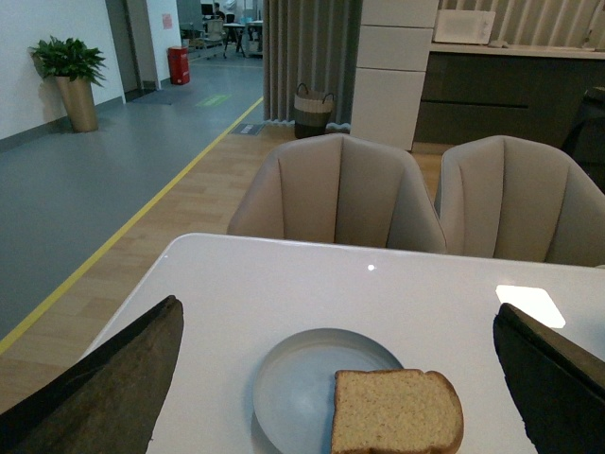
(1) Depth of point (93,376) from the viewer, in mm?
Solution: Somewhere near 68 mm.
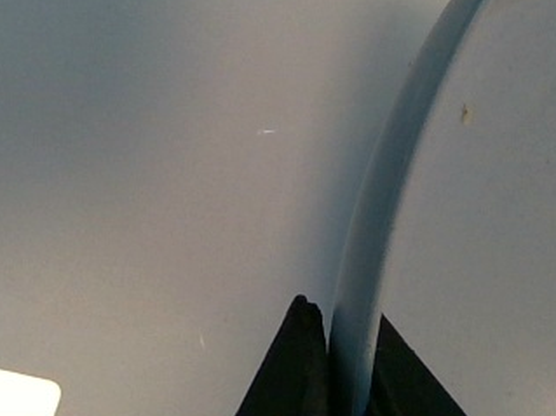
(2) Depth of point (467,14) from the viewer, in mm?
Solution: Somewhere near 90 mm.
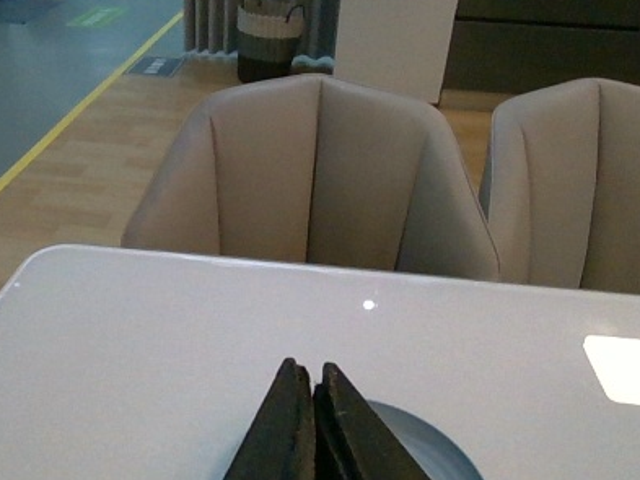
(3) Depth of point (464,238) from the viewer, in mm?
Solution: Somewhere near 813 mm.
